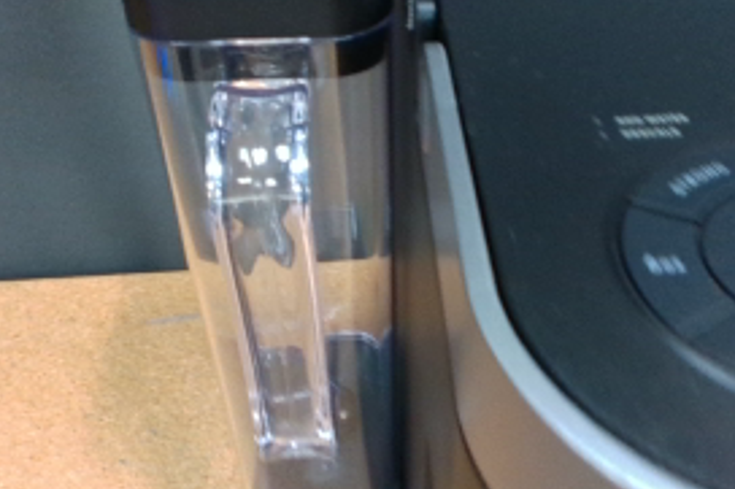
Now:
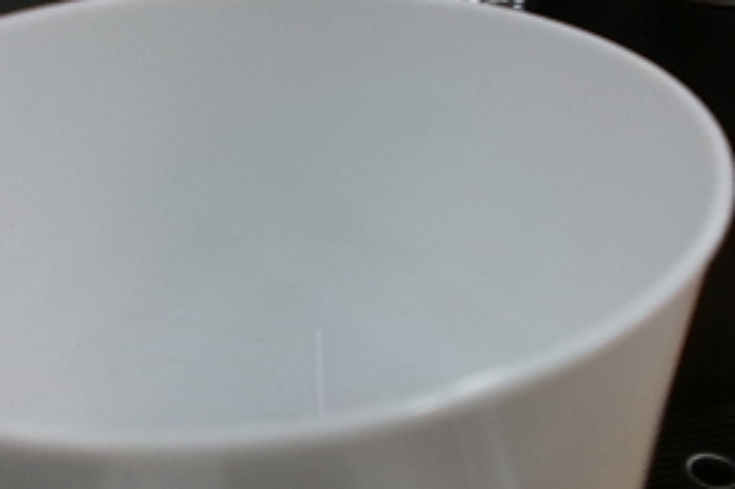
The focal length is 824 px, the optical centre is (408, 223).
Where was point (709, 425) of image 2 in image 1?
out of view
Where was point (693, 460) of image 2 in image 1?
out of view
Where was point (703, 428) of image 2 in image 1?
out of view
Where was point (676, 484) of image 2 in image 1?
out of view
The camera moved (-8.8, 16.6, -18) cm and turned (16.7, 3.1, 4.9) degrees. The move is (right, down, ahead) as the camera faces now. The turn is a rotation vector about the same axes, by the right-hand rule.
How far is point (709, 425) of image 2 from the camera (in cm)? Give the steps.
Match in image 1: out of view, so can't triangulate
Estimated depth ≈ 45.9 cm
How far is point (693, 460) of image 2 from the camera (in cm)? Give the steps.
Match in image 1: out of view, so can't triangulate
Estimated depth ≈ 43.5 cm
